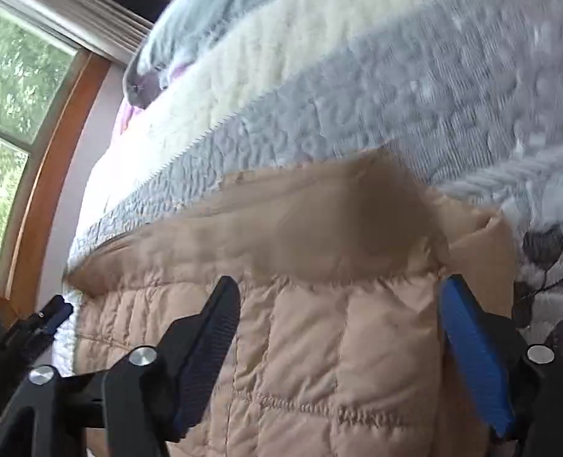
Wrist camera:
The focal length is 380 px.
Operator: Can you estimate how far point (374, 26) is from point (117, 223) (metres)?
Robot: 0.509m.
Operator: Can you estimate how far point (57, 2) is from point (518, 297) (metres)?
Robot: 2.129m.
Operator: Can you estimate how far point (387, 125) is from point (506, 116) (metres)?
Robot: 0.083m.
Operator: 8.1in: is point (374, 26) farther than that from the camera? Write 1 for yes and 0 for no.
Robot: 1
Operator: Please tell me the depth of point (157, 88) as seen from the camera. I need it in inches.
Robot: 40.5in.
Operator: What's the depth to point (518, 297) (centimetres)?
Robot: 14.6cm.
